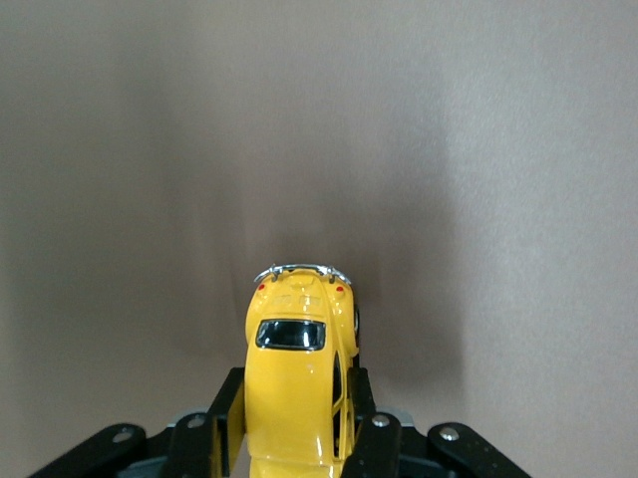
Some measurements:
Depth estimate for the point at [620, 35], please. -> The distance between the lens and the point at [620, 35] is 138 mm.
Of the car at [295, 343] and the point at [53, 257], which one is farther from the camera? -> Of the point at [53, 257] and the car at [295, 343], the more remote from the camera is the point at [53, 257].
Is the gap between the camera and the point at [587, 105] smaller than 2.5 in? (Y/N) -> N.
